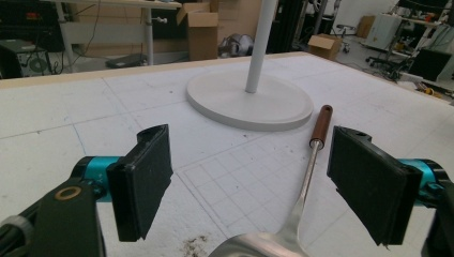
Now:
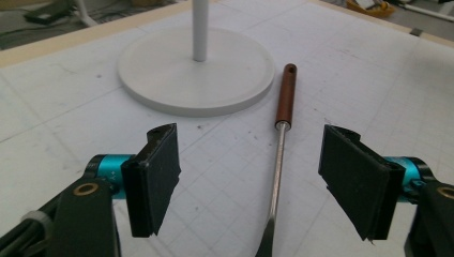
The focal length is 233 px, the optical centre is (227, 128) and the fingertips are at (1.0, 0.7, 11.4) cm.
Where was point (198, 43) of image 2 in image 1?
[251, 81]
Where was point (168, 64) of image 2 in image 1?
[225, 91]
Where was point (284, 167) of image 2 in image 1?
[314, 175]
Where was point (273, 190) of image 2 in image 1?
[303, 187]
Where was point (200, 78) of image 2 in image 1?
[250, 103]
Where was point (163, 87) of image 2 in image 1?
[219, 104]
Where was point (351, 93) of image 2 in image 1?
[383, 136]
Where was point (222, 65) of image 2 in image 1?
[268, 98]
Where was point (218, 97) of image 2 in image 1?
[263, 117]
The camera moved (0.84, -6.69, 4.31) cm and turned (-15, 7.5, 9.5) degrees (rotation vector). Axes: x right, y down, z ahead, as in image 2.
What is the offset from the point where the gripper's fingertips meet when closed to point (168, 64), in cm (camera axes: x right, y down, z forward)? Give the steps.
Same point in image 1: (225, 91)
Lens distortion: small
With the camera's turn undone = (225, 91) rotated by (15, -7.5, -9.5) degrees = (181, 27)
Shift in y = 27 - 64 = -37 px
Pixels from centre = 27 - 128 = -101 px
Depth = (focal length * move down - pixels from centre * move ahead) / shift = (233 * (-6.69) - (-101) * 4.31) / (-37) = (-1558.77 - (-435.31)) / (-37) = -1123.46 / (-37) = 30.4 cm
Right of the camera = (x - centre x) * depth / focal length = (168 - 227) * 30.4 / 233 = -7.7 cm
Down from the camera = (y - centre y) * depth / focal length = (64 - 128) * 30.4 / 233 = -8.4 cm
Offset = (right, down, depth) - fingertips = (-7.7, -8.4, 30.4) - (1.0, 0.7, 11.4) = (-8.7, -9.1, 19.0) cm
Between the fingers? no
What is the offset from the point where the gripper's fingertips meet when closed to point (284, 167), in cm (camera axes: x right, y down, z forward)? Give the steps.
Same point in image 1: (314, 175)
Lens distortion: small
With the camera's turn undone = (314, 175) rotated by (15, -7.5, -9.5) degrees = (281, 101)
Shift in y = 101 - 167 = -66 px
Pixels from centre = 101 - 128 = -27 px
Depth = (focal length * move down - pixels from centre * move ahead) / shift = (233 * (-6.69) - (-27) * 4.31) / (-66) = (-1558.77 - (-116.37)) / (-66) = -1442.4 / (-66) = 21.9 cm
Right of the camera = (x - centre x) * depth / focal length = (284 - 227) * 21.9 / 233 = 5.4 cm
Down from the camera = (y - centre y) * depth / focal length = (167 - 128) * 21.9 / 233 = 3.7 cm
Offset = (right, down, depth) - fingertips = (5.4, 3.7, 21.9) - (1.0, 0.7, 11.4) = (4.4, 3.0, 10.5) cm
Between the fingers? no
